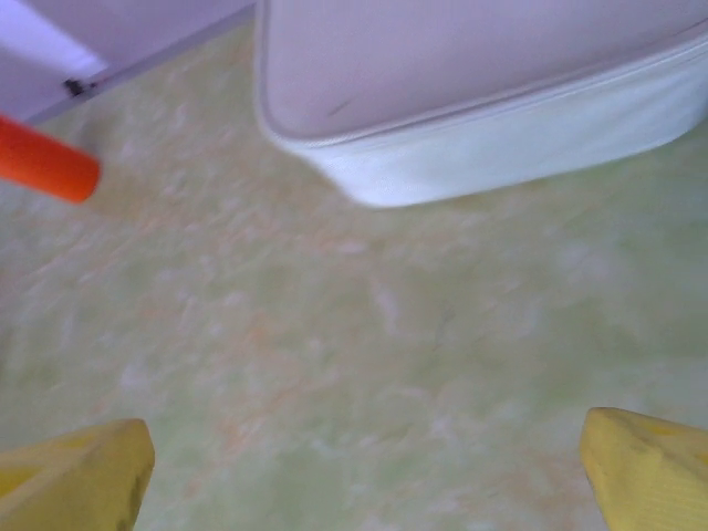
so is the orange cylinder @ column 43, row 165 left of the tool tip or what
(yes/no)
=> yes
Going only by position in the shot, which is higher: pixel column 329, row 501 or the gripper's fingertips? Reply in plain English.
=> In the shot, the gripper's fingertips appear higher than pixel column 329, row 501.
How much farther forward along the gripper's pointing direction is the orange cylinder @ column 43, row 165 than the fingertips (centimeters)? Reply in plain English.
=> Projected onto the approach axis, the distance from the fingertips to the orange cylinder @ column 43, row 165 comes to 31.4 centimeters.
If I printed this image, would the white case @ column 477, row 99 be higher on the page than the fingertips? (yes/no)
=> Yes.
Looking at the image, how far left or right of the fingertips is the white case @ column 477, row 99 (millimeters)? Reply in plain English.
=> The lateral shift required before the jaws line up with the white case @ column 477, row 99 is 50 millimeters to the right.
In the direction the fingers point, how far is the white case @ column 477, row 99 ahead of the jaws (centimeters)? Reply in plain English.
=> Looking down the gripper's axis, the fingertips are behind the white case @ column 477, row 99 by 12.8 centimeters.
